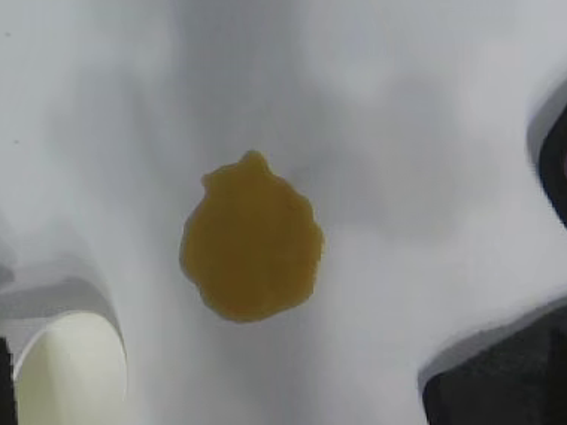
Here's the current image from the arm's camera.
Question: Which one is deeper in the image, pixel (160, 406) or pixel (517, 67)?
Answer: Pixel (160, 406)

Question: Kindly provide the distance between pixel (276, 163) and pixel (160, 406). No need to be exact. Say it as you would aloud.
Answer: One hundred twenty millimetres

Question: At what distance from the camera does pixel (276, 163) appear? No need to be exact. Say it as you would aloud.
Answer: Three hundred thirteen millimetres

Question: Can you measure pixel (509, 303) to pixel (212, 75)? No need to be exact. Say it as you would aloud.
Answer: One hundred fifty-one millimetres

